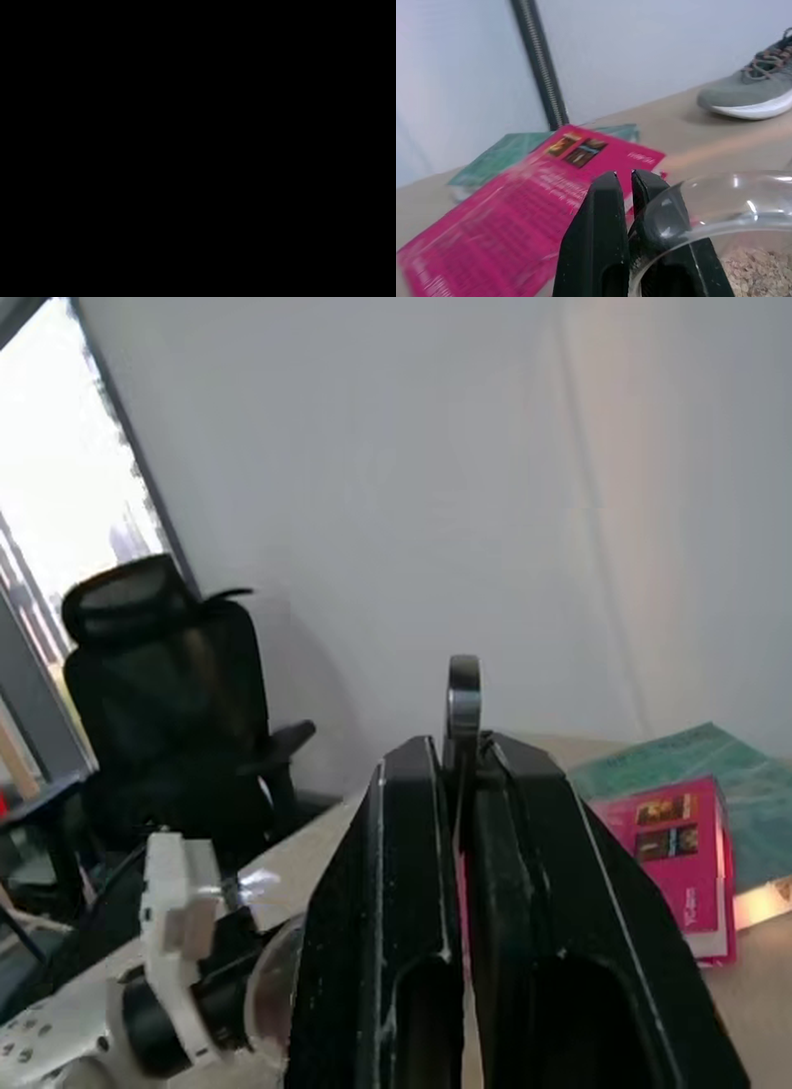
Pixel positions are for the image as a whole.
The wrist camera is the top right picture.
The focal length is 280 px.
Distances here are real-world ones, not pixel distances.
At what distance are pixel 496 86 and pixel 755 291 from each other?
0.68m

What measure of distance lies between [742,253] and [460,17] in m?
0.69

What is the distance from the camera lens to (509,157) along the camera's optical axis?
16.45 inches

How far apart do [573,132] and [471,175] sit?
158mm

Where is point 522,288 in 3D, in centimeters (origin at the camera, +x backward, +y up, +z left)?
(-19.7, -9.9, 5.1)

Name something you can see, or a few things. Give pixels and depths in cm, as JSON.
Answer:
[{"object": "grey shoe", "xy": [766, 92], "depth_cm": 41.0}]

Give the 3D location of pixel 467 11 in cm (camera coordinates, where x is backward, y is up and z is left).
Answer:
(-61.9, 29.4, 27.2)

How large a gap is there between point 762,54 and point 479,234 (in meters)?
0.49

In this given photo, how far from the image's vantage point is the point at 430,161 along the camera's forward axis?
664 mm

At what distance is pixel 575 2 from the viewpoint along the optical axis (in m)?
0.67

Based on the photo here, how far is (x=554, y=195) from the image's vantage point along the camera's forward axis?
0.877ft

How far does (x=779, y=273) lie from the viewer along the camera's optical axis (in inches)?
4.68

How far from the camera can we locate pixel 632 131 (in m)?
0.42

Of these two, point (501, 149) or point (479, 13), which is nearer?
point (501, 149)

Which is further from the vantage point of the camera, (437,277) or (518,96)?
(518,96)

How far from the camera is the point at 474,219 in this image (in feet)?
0.89

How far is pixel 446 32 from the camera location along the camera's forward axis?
0.61m

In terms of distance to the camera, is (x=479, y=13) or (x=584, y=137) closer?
(x=584, y=137)
